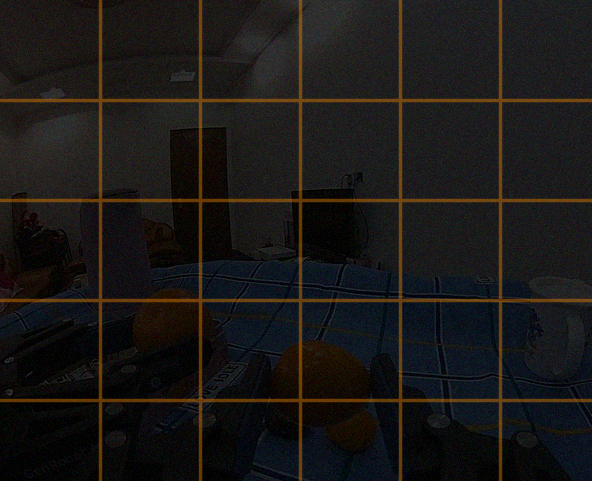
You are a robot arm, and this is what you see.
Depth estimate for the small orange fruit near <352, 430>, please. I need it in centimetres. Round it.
18 centimetres
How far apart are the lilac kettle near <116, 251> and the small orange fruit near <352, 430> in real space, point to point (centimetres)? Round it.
48 centimetres
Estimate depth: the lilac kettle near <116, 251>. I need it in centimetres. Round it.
48 centimetres
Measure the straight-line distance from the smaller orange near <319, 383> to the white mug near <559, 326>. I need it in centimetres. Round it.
28 centimetres
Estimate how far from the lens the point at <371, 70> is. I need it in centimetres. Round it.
172 centimetres
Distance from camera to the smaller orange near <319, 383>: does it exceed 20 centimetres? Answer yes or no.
no
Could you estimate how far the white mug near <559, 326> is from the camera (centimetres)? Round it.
21 centimetres
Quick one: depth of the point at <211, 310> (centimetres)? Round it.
48 centimetres
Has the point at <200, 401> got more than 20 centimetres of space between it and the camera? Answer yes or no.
yes
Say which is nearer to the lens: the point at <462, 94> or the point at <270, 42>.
the point at <462, 94>
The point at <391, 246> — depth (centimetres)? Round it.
175 centimetres
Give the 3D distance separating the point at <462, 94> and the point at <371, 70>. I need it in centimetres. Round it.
73 centimetres
